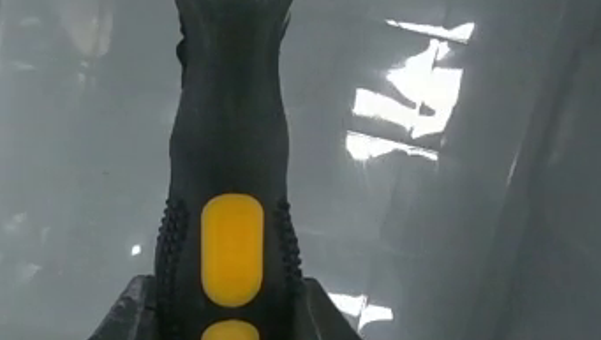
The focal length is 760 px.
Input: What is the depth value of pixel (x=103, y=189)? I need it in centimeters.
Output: 36
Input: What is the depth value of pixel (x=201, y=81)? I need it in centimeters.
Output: 12
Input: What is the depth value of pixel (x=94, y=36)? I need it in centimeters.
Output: 35
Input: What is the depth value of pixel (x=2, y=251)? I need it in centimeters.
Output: 37
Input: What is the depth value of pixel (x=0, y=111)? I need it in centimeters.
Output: 36
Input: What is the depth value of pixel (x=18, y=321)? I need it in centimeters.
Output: 38
